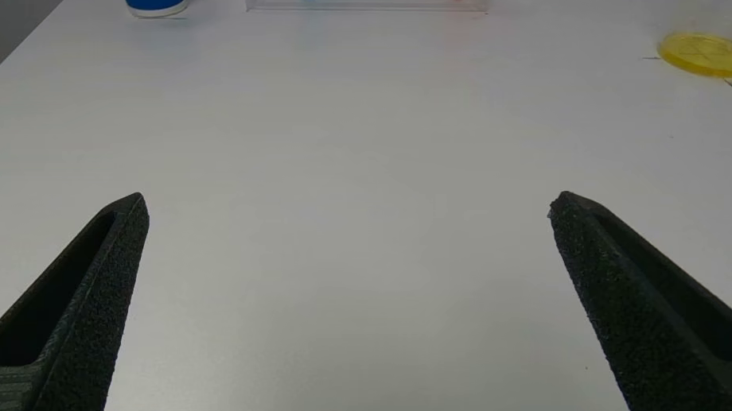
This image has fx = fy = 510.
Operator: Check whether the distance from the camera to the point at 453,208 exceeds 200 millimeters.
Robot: Yep.
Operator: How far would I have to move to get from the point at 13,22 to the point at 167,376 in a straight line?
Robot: 742 millimeters.
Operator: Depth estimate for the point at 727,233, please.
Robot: 312 millimeters.
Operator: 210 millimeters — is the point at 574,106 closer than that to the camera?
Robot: Nope.
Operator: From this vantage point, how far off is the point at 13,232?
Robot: 276 millimeters.
